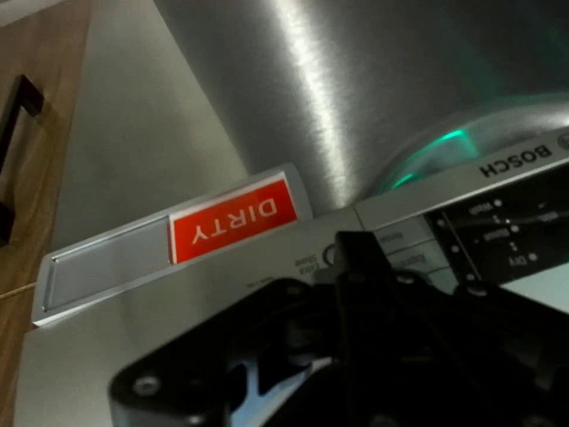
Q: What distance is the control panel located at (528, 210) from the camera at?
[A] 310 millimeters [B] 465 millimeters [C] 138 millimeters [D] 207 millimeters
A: [D] 207 millimeters
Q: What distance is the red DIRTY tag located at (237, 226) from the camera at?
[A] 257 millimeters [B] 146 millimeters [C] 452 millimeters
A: [A] 257 millimeters
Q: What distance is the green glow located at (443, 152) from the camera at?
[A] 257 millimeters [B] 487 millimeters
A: [A] 257 millimeters
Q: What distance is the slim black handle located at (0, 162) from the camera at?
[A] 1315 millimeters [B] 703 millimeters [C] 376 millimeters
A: [C] 376 millimeters
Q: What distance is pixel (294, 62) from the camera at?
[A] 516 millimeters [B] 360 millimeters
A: [B] 360 millimeters
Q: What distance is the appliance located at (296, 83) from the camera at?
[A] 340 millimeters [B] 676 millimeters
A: [A] 340 millimeters
